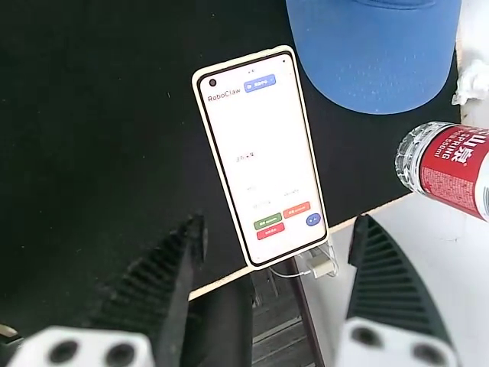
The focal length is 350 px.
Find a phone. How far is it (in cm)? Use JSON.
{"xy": [260, 153], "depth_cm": 26.3}
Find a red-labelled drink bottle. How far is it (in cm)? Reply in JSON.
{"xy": [451, 164], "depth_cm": 25.3}
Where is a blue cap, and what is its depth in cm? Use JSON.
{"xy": [374, 45], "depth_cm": 23.7}
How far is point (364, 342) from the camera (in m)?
0.075
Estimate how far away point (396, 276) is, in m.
0.095
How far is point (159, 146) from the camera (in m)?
0.245
